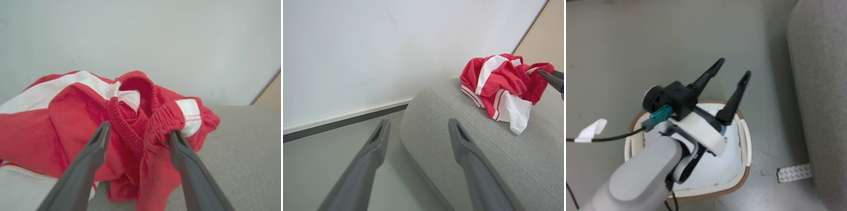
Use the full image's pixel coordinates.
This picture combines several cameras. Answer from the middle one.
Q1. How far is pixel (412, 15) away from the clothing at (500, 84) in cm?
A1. Approximately 37.9 centimetres

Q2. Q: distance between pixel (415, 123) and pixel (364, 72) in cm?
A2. Approximately 27.0 centimetres

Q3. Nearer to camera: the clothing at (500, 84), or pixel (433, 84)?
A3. The clothing at (500, 84)

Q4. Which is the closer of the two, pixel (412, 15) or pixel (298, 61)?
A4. Pixel (298, 61)

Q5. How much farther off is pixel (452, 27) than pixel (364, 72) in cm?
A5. Approximately 17.2 centimetres

